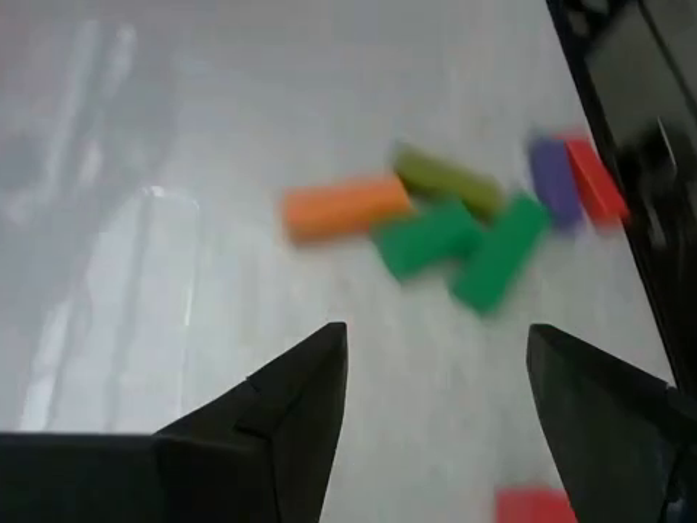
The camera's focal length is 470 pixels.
To help a person at the camera spot the orange bar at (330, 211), should I tell them it's left or right of the green block at (488, 273)? Answer in JSON. Answer: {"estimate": "left"}
If this photo were rotated 180 degrees, would the green block at (488, 273) end up left of centre? Answer in JSON. Answer: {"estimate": "yes"}
